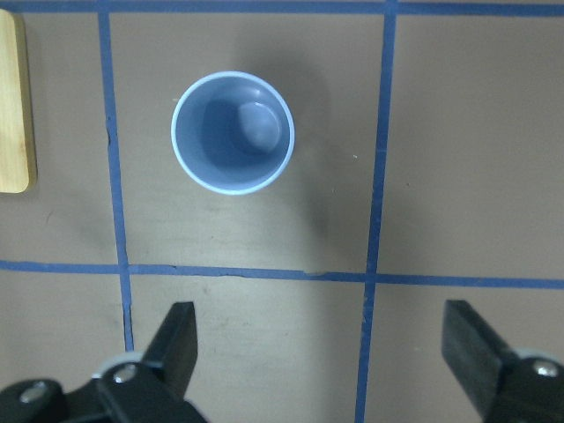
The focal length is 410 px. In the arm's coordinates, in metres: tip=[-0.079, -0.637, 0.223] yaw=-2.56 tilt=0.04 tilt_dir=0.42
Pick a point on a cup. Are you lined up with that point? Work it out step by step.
Cup: pixel (232, 128)
Going straight down, the gripper lands at: (315, 204)
Gap right in the picture ≈ -0.073 m
Gap up in the picture ≈ 0.069 m
Picture right, in the arm's axes = (cos(yaw), sin(yaw)) = (cos(-2.56), sin(-2.56)) = (-0.836, -0.549)
Picture up, in the arm's axes = (-sin(yaw), cos(yaw)) = (0.549, -0.836)
Move = gap right × picture right + gap up × picture up = -0.073 × (-0.836, -0.549) + 0.069 × (0.549, -0.836) = (0.099, -0.018) m
Goal = tip + move = (-0.079, -0.637) + (0.099, -0.018) = (0.020, -0.655) m
Distance to move = √(0.099² + (-0.018)²) = 0.101 m
Lined up (within 0.02 m)? 0.101 ≥ 0.02, so no
